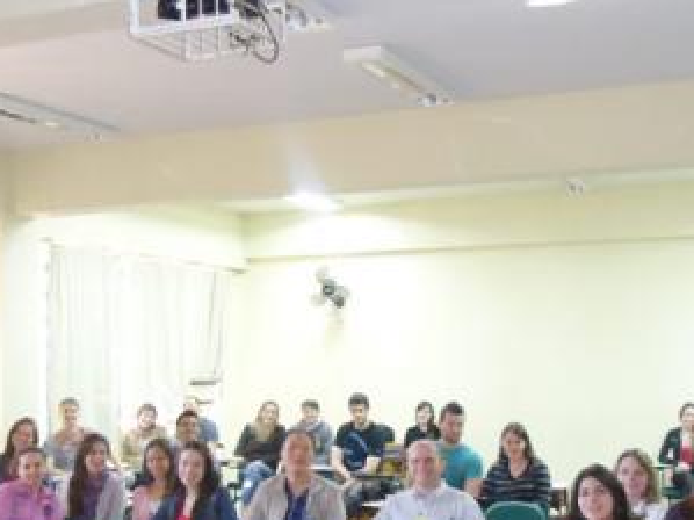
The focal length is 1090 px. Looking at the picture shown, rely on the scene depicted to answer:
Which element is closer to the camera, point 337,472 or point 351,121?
point 351,121

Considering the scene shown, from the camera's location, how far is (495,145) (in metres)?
7.86

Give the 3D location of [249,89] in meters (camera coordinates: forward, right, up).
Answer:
(7.40, -0.65, 1.12)

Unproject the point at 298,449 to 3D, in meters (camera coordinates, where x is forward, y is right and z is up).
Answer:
(5.59, -0.25, -0.98)

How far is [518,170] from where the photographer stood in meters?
7.79

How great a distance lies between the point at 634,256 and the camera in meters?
11.8

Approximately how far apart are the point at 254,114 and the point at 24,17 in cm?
422

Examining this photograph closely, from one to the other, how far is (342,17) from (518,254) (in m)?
6.77

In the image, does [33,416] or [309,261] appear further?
[309,261]

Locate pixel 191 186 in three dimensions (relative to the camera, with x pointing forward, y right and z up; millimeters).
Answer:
(8819, -1242, 571)

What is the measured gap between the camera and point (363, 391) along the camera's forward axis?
12.8m

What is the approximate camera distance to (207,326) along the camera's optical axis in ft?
41.7

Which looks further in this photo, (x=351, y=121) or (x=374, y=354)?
(x=374, y=354)

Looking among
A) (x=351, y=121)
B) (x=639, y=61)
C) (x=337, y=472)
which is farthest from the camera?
(x=337, y=472)

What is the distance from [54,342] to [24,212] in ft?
4.42

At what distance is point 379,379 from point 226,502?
6.88 meters

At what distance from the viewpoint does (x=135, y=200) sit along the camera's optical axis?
29.8 ft

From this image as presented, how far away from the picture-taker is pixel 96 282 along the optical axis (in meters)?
10.7

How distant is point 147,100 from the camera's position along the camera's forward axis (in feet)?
25.1

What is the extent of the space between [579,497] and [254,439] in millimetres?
6726

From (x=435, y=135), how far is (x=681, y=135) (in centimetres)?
175

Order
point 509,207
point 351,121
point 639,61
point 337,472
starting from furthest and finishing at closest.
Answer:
1. point 509,207
2. point 337,472
3. point 351,121
4. point 639,61

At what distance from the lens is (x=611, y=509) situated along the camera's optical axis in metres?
4.35
